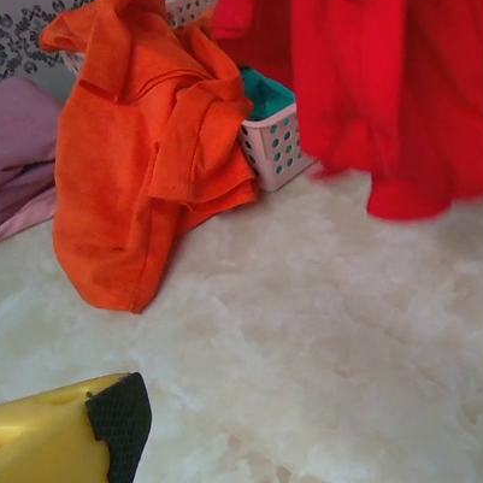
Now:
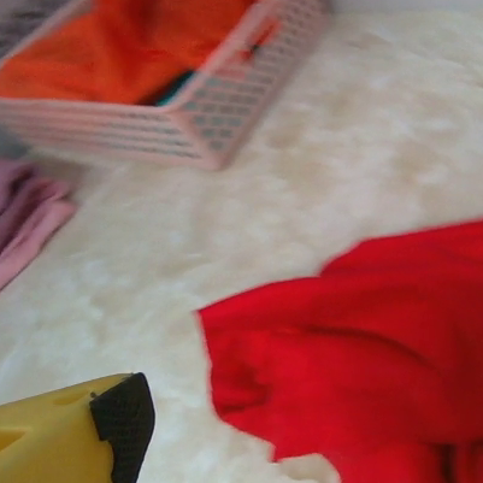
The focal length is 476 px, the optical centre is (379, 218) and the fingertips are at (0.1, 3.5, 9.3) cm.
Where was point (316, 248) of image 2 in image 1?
[346, 297]
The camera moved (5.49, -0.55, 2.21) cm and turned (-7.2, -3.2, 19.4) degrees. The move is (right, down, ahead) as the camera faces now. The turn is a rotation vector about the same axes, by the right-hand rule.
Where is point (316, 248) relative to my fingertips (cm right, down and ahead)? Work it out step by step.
Same point in image 1: (346, 297)
Lens distortion: small
With the camera's turn undone = (346, 297) rotated by (7.2, 3.2, -19.4) degrees = (390, 239)
Parallax in x = 390 − 316 = 74 px
Pixels from centre = 390 − 379 = 11 px
Depth = (focal length × move right − pixels from centre × move ahead) / parallax = (476 × 5.49 − 11 × 2.21) / 74 = (2613.24 − 24.31) / 74 = 2588.93 / 74 = 35.0 cm
Right of the camera = (x − centre x) × depth / focal length = (316 − 379) × 35.0 / 476 = -4.6 cm
Down from the camera = (y − centre y) × depth / focal length = (248 − 218) × 35.0 / 476 = 2.2 cm
Offset = (right, down, depth) − fingertips = (-4.6, 2.2, 35.0) − (0.1, 3.5, 9.3) = (-4.7, -1.3, 25.7) cm
Between the fingers? no
